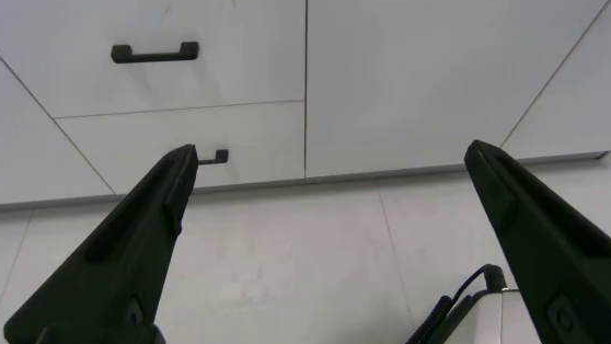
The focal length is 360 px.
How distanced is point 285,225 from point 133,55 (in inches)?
17.93

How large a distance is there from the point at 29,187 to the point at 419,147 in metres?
0.72

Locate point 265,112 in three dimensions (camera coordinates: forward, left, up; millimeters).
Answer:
(560, 63, 92)

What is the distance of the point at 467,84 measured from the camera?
0.56 meters

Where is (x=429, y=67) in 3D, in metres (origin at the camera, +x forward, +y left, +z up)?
(0.525, -0.182, 0.153)

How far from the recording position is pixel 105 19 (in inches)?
16.44

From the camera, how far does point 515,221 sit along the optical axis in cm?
10.3

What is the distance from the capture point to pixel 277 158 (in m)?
0.65

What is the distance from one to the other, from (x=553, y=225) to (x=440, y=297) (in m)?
0.67

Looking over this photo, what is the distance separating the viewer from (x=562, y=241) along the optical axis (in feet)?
0.28

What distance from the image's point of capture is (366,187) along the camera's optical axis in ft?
2.73

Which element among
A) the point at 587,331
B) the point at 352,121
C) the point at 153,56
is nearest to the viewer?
the point at 587,331

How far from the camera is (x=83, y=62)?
461mm

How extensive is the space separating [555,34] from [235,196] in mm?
653

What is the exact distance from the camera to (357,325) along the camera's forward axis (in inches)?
25.81

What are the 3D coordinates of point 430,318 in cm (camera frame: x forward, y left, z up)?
(58.8, -20.8, -24.3)

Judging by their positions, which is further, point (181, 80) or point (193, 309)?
point (193, 309)

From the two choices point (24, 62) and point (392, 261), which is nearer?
point (24, 62)

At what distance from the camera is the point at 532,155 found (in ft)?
2.47

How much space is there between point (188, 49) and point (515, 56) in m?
0.46

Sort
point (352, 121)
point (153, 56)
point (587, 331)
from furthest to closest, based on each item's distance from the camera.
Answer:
point (352, 121) → point (153, 56) → point (587, 331)

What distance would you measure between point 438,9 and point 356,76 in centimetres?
13.5
